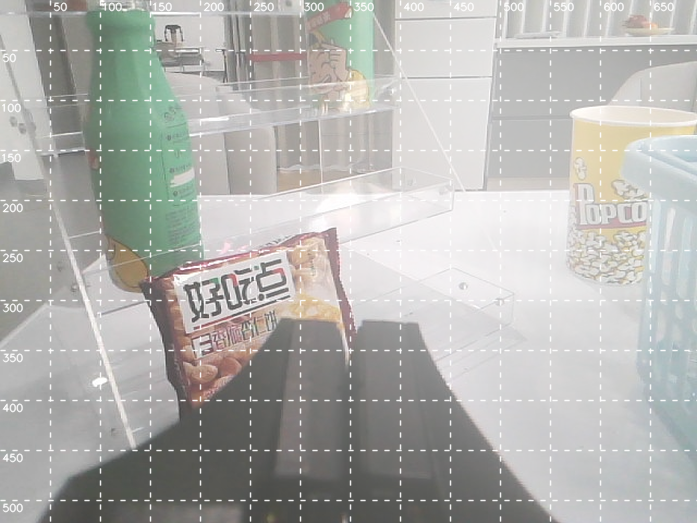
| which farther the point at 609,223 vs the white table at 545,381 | The point at 609,223. |
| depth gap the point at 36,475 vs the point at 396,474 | 27.8 centimetres. |
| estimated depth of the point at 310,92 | 47.5 centimetres. |
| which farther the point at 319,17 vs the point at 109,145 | The point at 319,17. |
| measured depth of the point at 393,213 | 49.1 centimetres. |
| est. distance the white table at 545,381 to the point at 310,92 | 31.3 centimetres. |
